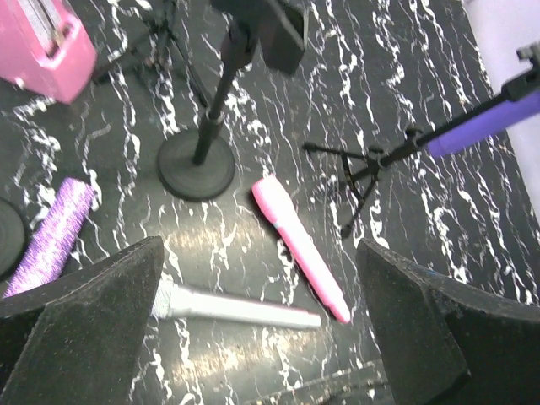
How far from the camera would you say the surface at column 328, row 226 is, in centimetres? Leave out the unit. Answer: 51.9
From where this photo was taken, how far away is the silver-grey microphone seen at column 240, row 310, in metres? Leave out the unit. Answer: 0.415
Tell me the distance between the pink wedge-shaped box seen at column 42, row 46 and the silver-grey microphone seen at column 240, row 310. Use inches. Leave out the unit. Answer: 15.2
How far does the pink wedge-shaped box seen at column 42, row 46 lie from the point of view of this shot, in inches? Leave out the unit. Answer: 14.7
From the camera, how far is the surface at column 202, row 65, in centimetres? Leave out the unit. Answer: 51.7
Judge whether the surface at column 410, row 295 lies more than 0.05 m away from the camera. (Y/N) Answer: Y
